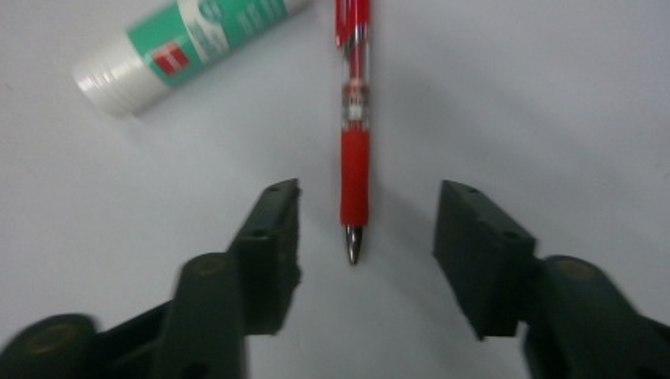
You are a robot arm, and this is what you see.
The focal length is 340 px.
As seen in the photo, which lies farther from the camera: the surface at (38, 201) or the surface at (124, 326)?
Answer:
The surface at (38, 201).
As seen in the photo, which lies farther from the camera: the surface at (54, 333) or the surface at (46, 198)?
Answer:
The surface at (46, 198).
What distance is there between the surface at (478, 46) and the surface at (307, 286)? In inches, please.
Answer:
4.9 inches.
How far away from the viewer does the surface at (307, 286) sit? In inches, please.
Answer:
5.7 inches.
